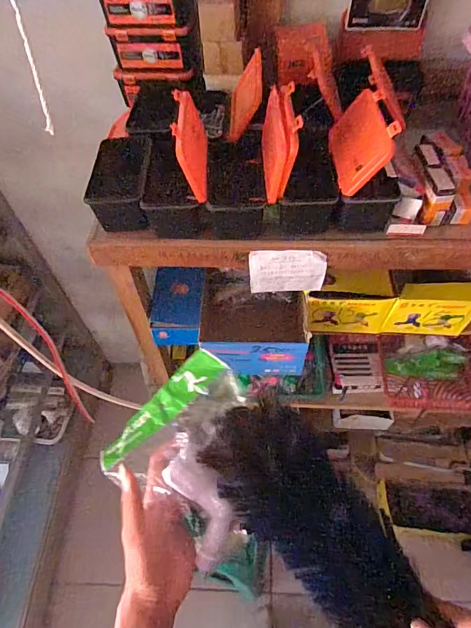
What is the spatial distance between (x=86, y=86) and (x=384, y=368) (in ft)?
2.97

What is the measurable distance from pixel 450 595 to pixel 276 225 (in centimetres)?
144.6

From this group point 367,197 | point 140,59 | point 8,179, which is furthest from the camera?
point 8,179

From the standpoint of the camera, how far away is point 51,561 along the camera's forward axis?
132.9 cm

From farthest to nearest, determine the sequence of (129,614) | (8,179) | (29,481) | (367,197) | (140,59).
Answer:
(29,481), (8,179), (140,59), (367,197), (129,614)

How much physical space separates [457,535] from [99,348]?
57.82 inches

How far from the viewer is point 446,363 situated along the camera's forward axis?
3.002 feet

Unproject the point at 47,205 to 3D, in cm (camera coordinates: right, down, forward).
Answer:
(-52.3, -30.3, 112.7)

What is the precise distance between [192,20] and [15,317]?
0.95 meters

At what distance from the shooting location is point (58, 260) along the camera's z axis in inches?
51.35

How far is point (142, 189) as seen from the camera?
56.8 centimetres

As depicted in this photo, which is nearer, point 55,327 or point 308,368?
point 308,368

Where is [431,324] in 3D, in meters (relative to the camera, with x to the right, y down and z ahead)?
(0.368, 0.020, 0.759)

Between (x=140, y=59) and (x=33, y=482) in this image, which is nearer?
(x=140, y=59)

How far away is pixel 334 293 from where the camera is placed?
0.71m

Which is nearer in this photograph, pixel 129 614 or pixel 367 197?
pixel 129 614

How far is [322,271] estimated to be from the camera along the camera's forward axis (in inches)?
23.15

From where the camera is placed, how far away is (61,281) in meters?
1.37

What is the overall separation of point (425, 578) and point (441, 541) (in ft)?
0.42

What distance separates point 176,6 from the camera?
2.061 ft

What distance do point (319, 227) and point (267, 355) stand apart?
24.8 cm

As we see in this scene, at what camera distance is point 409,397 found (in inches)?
37.13

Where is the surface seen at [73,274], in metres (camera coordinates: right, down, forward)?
(-0.566, -0.139, 1.418)
